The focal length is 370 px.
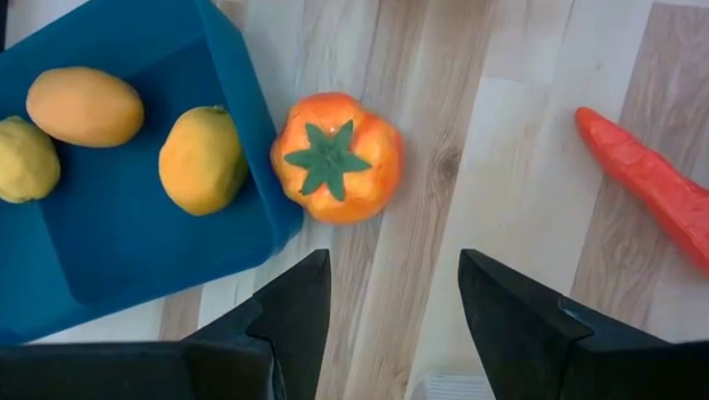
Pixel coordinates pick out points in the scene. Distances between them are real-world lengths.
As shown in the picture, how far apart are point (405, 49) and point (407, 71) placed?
0.01 metres

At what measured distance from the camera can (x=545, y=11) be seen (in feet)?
0.75

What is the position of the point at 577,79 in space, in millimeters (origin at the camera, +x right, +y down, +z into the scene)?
(140, -76, 227)

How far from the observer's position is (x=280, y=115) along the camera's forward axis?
27.5 cm

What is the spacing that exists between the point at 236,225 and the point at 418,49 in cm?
18.6

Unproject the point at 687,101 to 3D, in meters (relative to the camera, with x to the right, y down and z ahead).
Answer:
(0.199, -0.058, 0.215)

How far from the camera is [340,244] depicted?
0.27 m

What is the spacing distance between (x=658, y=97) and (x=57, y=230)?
1.553ft

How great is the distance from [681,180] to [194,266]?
334mm

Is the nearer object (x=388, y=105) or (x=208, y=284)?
(x=388, y=105)

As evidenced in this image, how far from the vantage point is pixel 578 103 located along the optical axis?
0.750ft

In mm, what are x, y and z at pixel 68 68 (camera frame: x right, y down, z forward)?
(-196, -90, 255)

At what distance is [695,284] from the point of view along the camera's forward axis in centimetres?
22.1

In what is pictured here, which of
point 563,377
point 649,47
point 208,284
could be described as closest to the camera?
point 563,377

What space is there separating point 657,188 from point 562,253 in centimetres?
6.4

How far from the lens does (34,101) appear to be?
25.4 centimetres

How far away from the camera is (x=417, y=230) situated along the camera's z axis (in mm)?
258

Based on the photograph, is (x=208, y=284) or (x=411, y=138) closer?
(x=411, y=138)

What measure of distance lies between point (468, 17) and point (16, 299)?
1.453 feet

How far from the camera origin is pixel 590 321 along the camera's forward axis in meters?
0.06

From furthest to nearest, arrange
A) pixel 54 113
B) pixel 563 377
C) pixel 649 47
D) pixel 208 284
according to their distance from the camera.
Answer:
1. pixel 208 284
2. pixel 54 113
3. pixel 649 47
4. pixel 563 377

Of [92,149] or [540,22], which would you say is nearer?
[540,22]

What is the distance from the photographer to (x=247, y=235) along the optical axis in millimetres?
287
